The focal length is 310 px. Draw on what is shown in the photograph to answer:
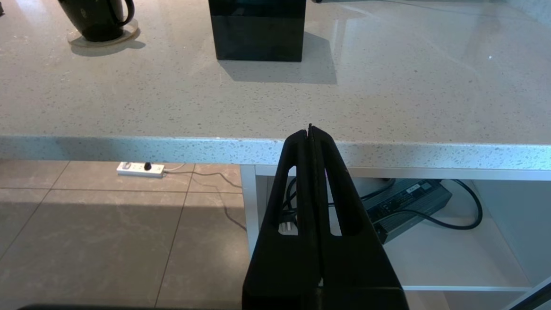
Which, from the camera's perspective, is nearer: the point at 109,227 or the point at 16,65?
the point at 16,65

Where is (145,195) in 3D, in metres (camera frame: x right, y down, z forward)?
(-0.561, 0.174, 1.331)

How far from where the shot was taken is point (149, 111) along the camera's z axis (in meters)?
0.364

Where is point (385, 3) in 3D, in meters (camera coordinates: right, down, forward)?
(0.237, -0.324, 0.638)

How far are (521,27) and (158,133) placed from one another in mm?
683

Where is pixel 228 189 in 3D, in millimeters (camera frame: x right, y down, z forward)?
(-207, 151, 1352)

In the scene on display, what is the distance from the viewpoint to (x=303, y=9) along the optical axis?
39.9 centimetres

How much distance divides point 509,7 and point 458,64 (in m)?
0.343

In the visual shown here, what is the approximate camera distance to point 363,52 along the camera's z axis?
479mm

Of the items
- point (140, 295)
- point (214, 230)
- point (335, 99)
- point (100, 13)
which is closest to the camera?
point (335, 99)

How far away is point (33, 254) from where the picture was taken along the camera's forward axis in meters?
1.156

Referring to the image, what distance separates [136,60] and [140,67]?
0.025 m

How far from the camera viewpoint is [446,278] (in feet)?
2.167

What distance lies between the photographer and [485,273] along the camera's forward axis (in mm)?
670

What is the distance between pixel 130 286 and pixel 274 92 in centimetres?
100.9

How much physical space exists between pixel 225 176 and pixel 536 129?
3.891 ft

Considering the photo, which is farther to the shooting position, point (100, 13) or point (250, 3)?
point (100, 13)

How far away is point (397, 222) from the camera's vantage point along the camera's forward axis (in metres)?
0.652

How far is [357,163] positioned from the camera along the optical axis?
345mm

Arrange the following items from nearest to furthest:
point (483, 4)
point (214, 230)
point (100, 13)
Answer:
point (100, 13) → point (483, 4) → point (214, 230)

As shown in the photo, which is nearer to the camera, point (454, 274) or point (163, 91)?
point (163, 91)

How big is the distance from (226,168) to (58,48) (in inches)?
39.05

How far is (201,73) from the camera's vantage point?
1.396 feet
